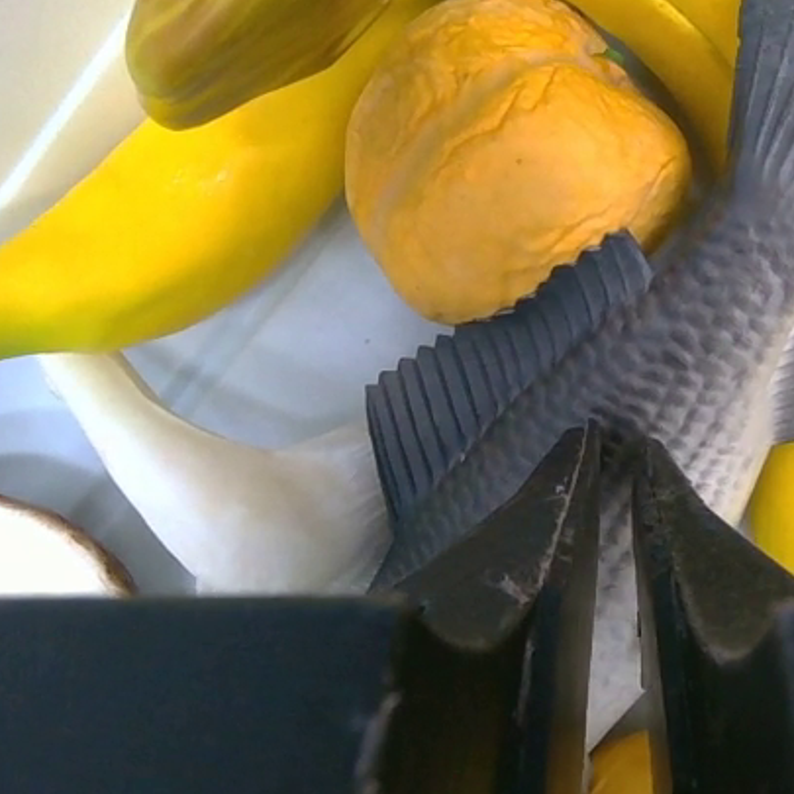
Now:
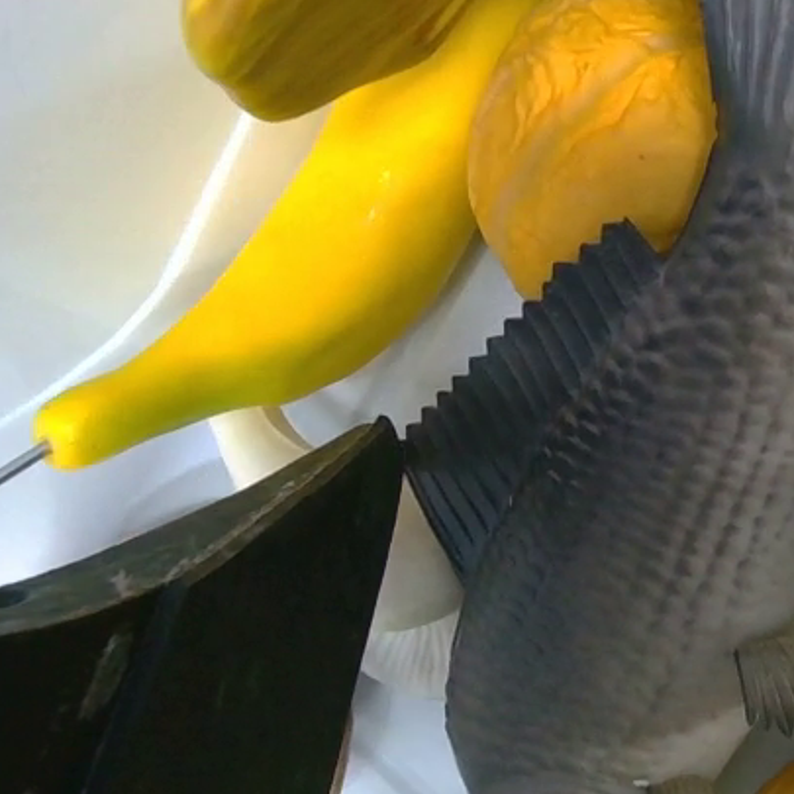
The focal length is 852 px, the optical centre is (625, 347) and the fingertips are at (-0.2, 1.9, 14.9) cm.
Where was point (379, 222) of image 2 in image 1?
[229, 185]
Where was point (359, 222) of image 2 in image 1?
[207, 181]
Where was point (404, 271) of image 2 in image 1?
[250, 238]
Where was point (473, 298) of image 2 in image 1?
[319, 270]
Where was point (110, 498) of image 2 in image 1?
out of view
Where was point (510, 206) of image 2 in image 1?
[391, 200]
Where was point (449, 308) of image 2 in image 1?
[298, 278]
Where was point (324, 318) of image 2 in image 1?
[156, 272]
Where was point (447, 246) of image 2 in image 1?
[299, 221]
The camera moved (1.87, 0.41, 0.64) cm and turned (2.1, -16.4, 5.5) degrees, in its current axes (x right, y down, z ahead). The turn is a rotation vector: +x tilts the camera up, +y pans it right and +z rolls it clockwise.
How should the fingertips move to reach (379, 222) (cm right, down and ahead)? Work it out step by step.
Same point in image 1: (229, 185)
Lens distortion: small
Without the rotation = (229, 185) rotated by (-2.1, 16.4, -5.5) degrees = (488, 254)
Shift in x = 488 - 379 = 109 px
Pixels from centre = 488 - 625 = -137 px
Depth = (focal length · move right - pixels from centre · move ahead) / shift = (852 · 1.87 - (-137) · 0.64) / 109 = (1593.24 - (-87.68)) / 109 = 1680.92 / 109 = 15.4 cm
Right of the camera = (x - centre x) · depth / focal length = (379 - 625) · 15.4 / 852 = -4.4 cm
Down from the camera = (y - centre y) · depth / focal length = (222 - 347) · 15.4 / 852 = -2.3 cm
Offset = (right, down, depth) - fingertips = (-4.4, -2.3, 15.4) - (-0.2, 1.9, 14.9) = (-4.2, -4.2, 0.5) cm
If I closed now, would that point be between the fingertips? no
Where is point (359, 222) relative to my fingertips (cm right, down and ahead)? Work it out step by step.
Same point in image 1: (207, 181)
Lens distortion: small
Without the rotation = (207, 181) rotated by (-2.1, 16.4, -5.5) degrees = (469, 253)
Shift in x = 469 - 359 = 110 px
Pixels from centre = 469 - 625 = -156 px
Depth = (focal length · move right - pixels from centre · move ahead) / shift = (852 · 1.87 - (-156) · 0.64) / 110 = (1593.24 - (-99.84)) / 110 = 1693.08 / 110 = 15.4 cm
Right of the camera = (x - centre x) · depth / focal length = (359 - 625) · 15.4 / 852 = -4.8 cm
Down from the camera = (y - centre y) · depth / focal length = (222 - 347) · 15.4 / 852 = -2.3 cm
Offset = (right, down, depth) - fingertips = (-4.8, -2.3, 15.4) - (-0.2, 1.9, 14.9) = (-4.6, -4.2, 0.5) cm
If I closed now, would that point be between the fingertips? no
